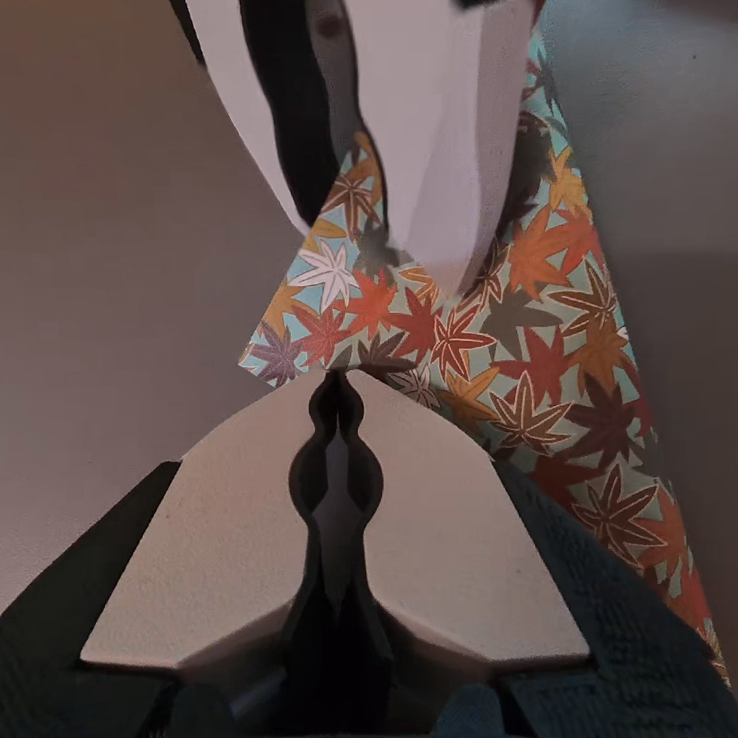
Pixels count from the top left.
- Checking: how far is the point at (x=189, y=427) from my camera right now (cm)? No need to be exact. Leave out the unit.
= 14
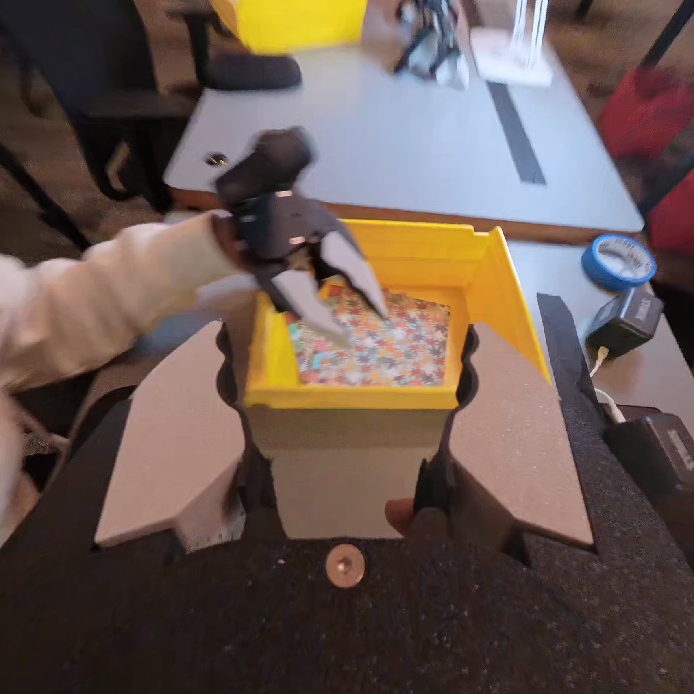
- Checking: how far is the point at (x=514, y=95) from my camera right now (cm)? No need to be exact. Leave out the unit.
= 68
